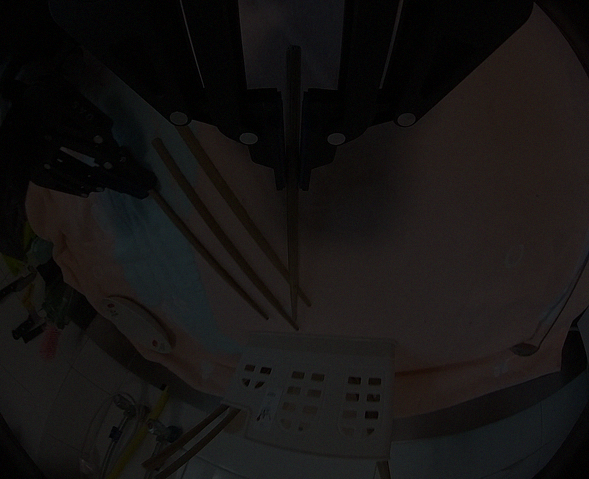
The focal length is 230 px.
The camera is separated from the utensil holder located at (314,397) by 19.0 centimeters.
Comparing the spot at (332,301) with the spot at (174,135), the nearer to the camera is the spot at (174,135).
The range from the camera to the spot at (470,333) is 19.1 centimeters.
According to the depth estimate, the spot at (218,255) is 20.7 centimeters from the camera.
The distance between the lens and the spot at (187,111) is 6.2 centimeters.
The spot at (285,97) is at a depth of 10.8 centimeters.
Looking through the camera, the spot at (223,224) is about 18.2 centimeters away.
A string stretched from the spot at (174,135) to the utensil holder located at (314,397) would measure 26.8 centimeters.
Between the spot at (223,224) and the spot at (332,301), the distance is 12.1 centimeters.
